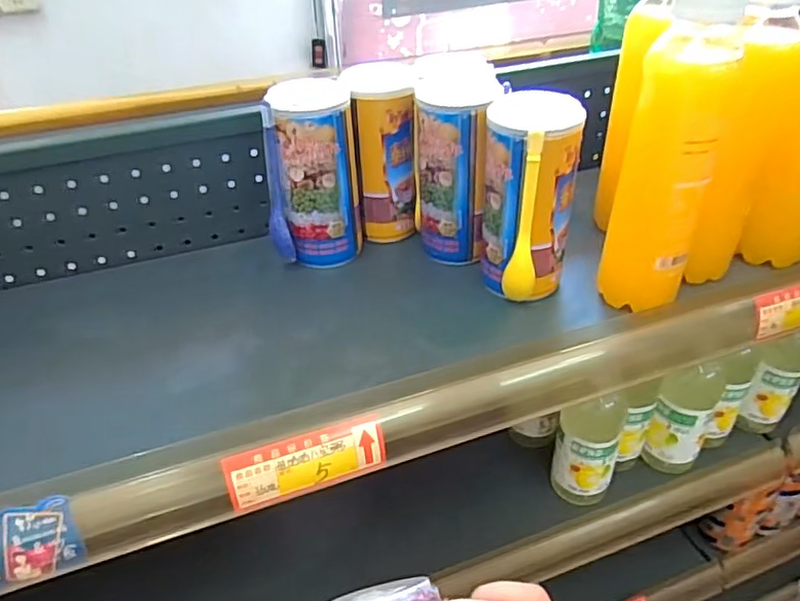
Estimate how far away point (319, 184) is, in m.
0.47
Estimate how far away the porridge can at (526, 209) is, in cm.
44.6
